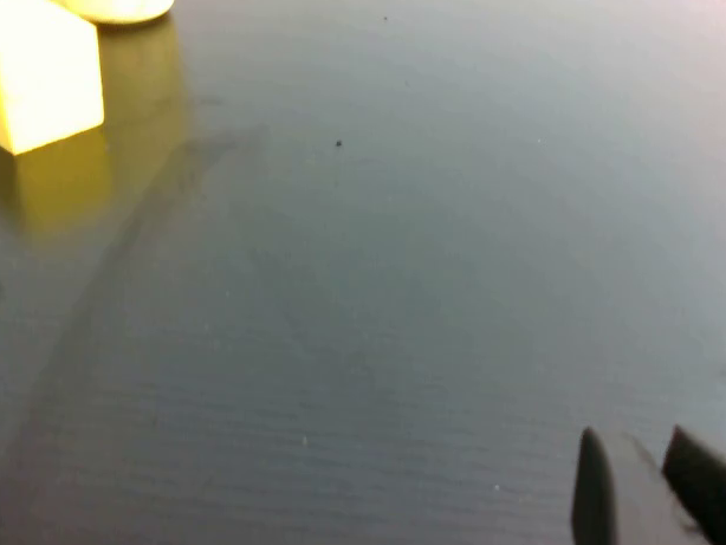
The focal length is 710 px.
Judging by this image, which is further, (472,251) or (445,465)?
(472,251)

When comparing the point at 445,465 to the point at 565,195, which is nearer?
the point at 445,465

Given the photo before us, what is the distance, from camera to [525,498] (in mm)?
146

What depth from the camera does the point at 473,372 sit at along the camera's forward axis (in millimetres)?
169

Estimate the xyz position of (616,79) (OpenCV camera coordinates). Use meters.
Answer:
(0.108, -0.083, 0.309)

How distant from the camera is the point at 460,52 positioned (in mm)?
306

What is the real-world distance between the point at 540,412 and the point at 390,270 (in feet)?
0.178

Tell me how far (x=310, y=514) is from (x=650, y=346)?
0.102 m

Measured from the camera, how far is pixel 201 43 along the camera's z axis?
27.2 centimetres

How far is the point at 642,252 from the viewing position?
0.217 m

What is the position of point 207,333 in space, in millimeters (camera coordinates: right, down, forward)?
(-36, 14, 164)

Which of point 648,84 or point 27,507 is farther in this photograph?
point 648,84

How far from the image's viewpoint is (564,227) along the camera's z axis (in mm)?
220

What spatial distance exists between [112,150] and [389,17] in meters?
0.160

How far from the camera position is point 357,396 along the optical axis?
0.517 ft

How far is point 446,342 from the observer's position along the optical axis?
175 millimetres

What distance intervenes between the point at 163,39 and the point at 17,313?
0.147m
